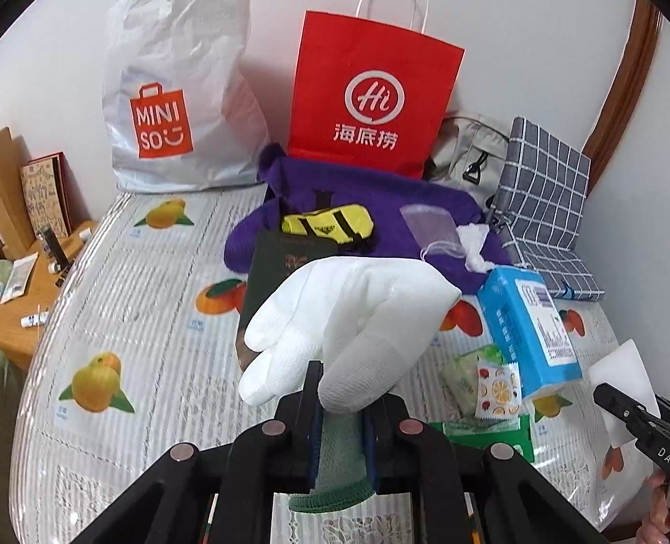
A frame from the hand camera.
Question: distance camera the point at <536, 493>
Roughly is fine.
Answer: Approx. 41 millimetres

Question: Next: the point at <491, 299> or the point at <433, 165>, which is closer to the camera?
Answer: The point at <491, 299>

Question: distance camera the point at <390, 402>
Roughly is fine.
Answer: Approx. 85 millimetres

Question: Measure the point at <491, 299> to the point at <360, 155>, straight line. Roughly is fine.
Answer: Approx. 287 millimetres

